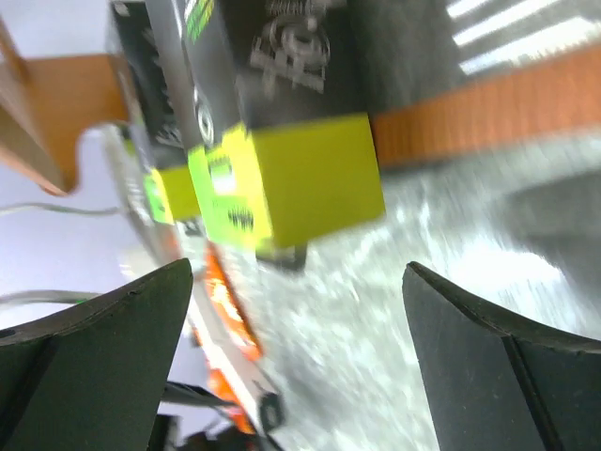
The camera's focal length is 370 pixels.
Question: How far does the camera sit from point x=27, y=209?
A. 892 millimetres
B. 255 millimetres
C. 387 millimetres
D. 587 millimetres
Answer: A

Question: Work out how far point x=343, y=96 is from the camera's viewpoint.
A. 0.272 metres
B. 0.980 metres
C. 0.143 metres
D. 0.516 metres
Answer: C

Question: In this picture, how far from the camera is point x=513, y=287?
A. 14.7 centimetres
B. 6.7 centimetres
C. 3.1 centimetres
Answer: A

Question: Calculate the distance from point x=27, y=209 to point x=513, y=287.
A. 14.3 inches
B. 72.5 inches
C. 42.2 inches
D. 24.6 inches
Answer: C

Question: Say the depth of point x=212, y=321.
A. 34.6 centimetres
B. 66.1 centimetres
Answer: B

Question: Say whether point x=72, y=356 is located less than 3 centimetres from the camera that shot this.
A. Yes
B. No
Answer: B

